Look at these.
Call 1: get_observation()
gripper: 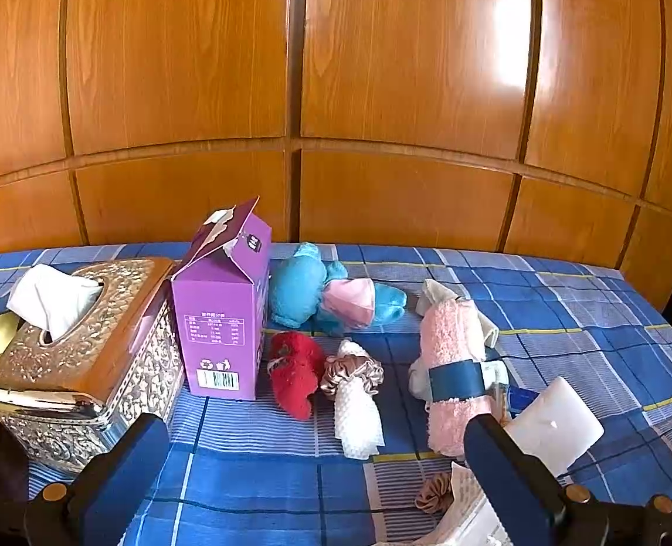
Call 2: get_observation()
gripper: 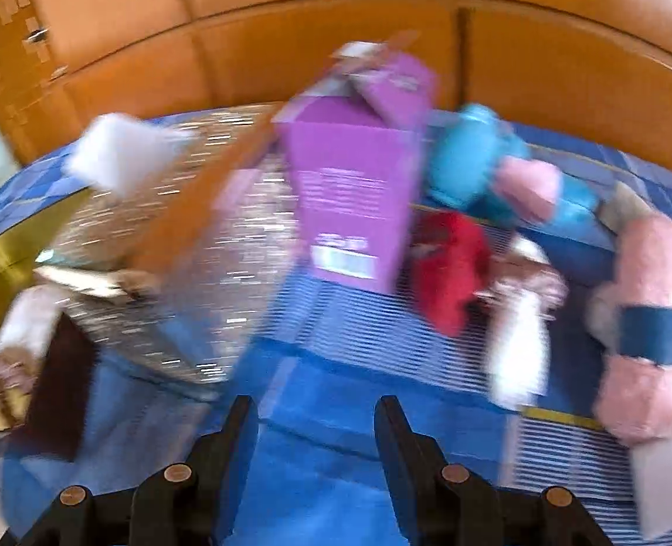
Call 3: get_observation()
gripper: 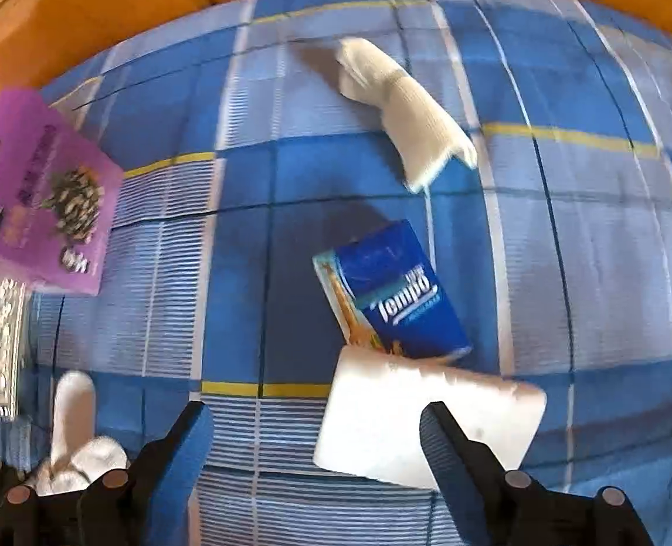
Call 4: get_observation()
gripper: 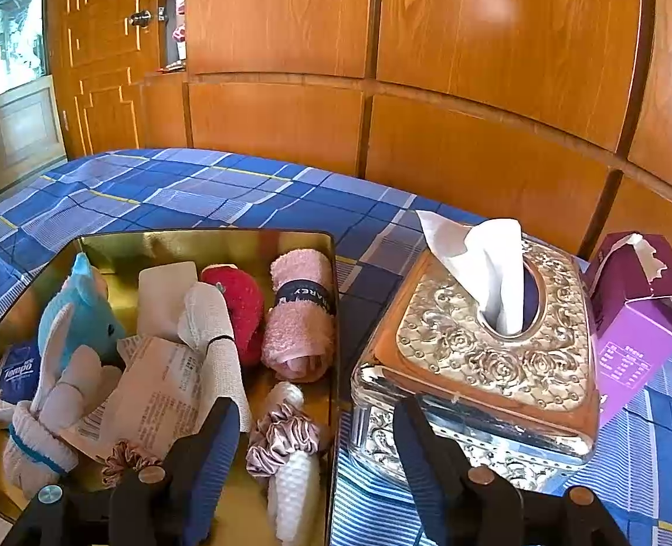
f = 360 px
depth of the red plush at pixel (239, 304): 25.5 centimeters.
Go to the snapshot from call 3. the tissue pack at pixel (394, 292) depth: 16.1 centimeters.
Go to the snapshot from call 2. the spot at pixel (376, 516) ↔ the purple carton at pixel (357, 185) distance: 16.1 centimeters.
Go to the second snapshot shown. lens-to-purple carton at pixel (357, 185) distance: 17.9 centimeters.
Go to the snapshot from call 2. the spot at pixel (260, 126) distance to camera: 18.9 centimeters.
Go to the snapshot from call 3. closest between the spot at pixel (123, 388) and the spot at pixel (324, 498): The spot at pixel (324, 498).
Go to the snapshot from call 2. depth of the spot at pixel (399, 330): 20.7 centimeters.
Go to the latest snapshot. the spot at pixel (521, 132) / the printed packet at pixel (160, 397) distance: 52.0 centimeters.
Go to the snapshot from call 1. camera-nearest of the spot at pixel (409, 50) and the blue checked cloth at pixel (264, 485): The blue checked cloth at pixel (264, 485).
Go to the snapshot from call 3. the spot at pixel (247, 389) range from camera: 18.2 centimeters.
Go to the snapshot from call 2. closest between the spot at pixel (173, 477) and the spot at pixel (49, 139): The spot at pixel (173, 477).
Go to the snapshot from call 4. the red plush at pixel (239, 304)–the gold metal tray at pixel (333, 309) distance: 7.0 centimeters.
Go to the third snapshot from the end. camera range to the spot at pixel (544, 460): 14.3 centimeters.
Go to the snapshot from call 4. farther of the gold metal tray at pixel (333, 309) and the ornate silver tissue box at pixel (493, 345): The gold metal tray.
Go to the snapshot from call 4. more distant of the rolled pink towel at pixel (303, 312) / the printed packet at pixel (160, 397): The rolled pink towel.
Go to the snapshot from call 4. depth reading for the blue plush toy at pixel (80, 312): 19.5 centimeters.
